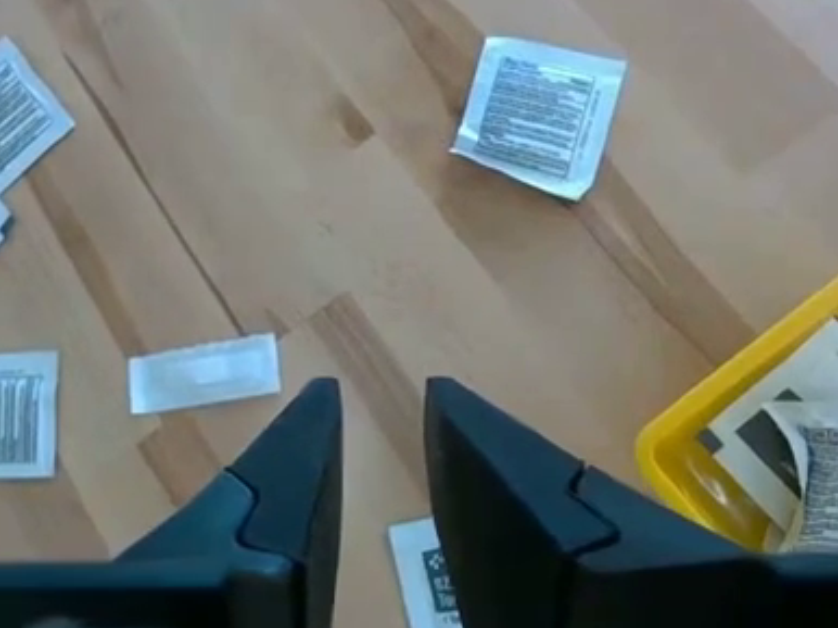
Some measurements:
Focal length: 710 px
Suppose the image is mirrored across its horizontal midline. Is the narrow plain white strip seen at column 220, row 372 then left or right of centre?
Left.
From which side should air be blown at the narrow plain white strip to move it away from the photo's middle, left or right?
Right.
